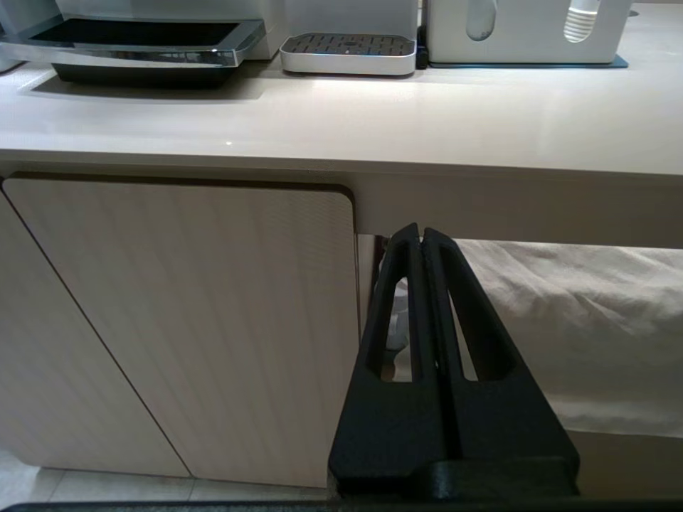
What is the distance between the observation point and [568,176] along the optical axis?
1.476ft

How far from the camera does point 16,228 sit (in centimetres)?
60.6

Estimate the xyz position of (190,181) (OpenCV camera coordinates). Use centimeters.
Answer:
(-16.4, -8.1, 52.3)

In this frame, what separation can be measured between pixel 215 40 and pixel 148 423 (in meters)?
0.72

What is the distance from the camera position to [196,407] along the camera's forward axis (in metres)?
0.87

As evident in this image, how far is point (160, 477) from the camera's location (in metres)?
1.15

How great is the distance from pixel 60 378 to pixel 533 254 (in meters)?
0.86

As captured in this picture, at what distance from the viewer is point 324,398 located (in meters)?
0.79

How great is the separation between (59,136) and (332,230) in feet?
1.06

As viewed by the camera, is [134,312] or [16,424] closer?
[134,312]

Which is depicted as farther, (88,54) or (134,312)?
(134,312)

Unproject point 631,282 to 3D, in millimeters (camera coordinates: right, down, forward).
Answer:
(494, 45, 744)

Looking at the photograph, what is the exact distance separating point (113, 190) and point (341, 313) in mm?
309

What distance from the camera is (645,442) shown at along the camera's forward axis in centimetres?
79.1

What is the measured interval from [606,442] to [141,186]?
0.87 m

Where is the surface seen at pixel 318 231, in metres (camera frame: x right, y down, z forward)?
(-0.025, -0.028, 0.538)

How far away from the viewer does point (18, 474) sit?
1.20 meters

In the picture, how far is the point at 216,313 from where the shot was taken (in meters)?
0.67

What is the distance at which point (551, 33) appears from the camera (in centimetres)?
62.5

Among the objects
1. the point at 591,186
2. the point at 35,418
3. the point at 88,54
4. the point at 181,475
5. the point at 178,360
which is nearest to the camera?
the point at 591,186

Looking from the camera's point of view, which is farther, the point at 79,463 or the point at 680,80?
the point at 79,463

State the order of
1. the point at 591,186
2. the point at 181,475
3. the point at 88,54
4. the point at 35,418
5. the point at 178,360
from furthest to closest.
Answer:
the point at 181,475
the point at 35,418
the point at 178,360
the point at 88,54
the point at 591,186

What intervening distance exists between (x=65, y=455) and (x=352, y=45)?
1.10 m
